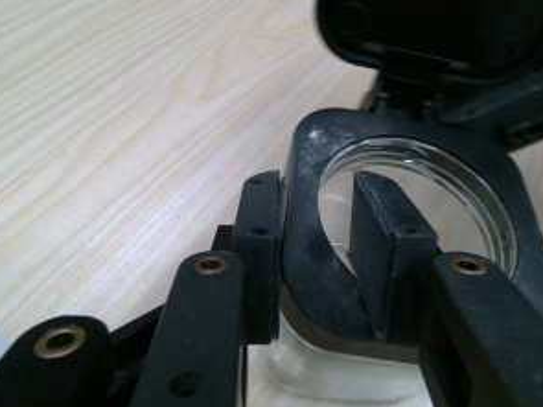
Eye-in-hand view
In this image, the depth of the spot at x=61, y=258 is roughly 17 cm.
The spot at x=45, y=28 has a depth from the camera of 26 cm.
For the spot at x=184, y=52 versus the spot at x=514, y=126, closer to the camera is the spot at x=514, y=126.
As far as I can tell, the spot at x=94, y=306 is 17 cm from the camera.
Measured point to point, the spot at x=45, y=28 and the spot at x=514, y=126 are 27 cm apart.
The spot at x=527, y=21 appears at a camera distance of 11 cm.
The spot at x=451, y=372 sits 7 cm from the camera.
